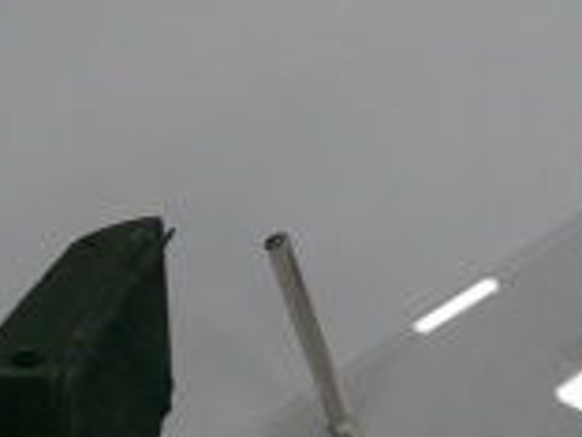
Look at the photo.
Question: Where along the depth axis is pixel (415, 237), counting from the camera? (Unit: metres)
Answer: 0.261m.

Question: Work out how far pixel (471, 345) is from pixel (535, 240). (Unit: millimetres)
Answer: 44mm.

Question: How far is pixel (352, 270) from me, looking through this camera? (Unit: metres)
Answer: 0.256m.

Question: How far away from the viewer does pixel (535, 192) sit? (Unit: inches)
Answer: 10.6in.

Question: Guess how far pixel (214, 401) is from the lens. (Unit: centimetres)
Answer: 23.4cm.

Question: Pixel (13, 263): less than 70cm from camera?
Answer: Yes.

